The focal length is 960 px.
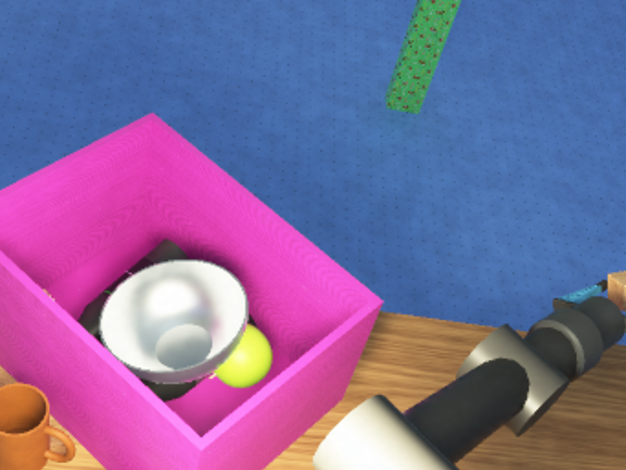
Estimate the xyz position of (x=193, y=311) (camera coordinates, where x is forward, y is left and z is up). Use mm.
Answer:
(1215, 151, -97)

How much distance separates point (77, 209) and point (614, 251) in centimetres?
178.4

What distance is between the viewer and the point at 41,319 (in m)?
1.06

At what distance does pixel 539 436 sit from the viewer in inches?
52.00

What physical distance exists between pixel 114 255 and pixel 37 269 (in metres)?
0.14

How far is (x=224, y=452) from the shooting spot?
1022mm

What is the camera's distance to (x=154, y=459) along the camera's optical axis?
1.05 m

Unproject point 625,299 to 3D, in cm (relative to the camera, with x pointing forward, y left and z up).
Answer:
(107.9, -35.5, -7.3)

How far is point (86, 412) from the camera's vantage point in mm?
1110

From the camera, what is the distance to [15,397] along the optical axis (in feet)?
3.67

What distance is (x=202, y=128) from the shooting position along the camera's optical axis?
2619 millimetres

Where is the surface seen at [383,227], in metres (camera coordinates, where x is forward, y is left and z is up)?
(2.510, -0.184, 0.019)

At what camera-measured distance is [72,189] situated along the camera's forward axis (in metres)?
1.22

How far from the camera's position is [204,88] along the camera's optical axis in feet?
8.96
